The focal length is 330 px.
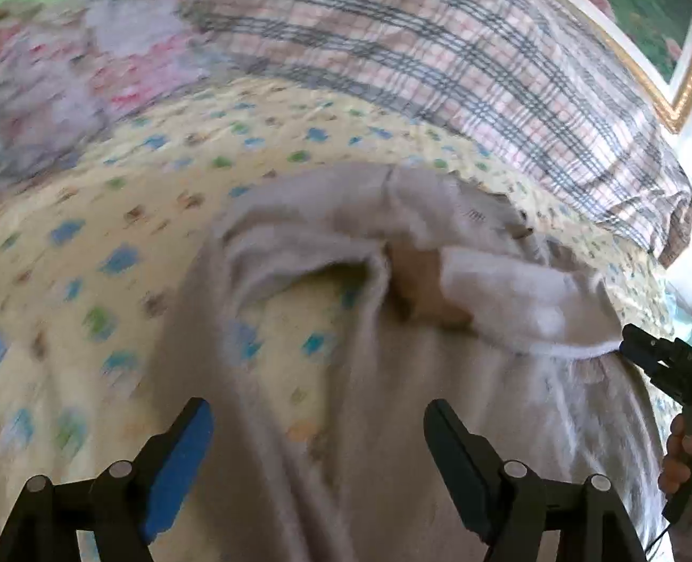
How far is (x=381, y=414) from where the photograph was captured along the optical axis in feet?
0.637

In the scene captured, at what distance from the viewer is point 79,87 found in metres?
0.238

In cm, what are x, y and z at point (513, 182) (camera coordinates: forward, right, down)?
(51.9, 30.1, -18.2)

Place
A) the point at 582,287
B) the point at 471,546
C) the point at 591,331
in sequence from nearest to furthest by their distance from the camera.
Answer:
the point at 471,546, the point at 591,331, the point at 582,287

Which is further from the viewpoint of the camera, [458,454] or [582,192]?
[582,192]

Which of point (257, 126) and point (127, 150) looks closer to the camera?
point (127, 150)

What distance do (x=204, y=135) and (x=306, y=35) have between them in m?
0.264

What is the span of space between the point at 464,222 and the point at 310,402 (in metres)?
0.301

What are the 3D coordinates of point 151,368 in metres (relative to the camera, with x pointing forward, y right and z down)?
(0.165, -0.115, 0.050)

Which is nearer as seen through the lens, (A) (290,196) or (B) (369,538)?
(B) (369,538)

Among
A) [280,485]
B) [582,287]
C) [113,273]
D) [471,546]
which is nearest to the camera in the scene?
[280,485]

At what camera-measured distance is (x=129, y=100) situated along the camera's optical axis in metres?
0.314

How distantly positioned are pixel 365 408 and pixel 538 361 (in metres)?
0.212

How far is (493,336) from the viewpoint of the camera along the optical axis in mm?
280

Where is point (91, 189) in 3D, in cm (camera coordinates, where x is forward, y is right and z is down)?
(24.5, -24.7, -10.0)

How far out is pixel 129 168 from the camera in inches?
11.08

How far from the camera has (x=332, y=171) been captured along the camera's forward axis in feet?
1.052

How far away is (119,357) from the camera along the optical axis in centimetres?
16.2

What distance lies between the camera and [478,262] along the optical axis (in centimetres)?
34.7

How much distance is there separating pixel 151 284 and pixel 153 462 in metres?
0.179

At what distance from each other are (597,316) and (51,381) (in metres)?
0.618

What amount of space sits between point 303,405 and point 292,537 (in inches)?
3.41

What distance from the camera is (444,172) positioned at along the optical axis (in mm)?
451
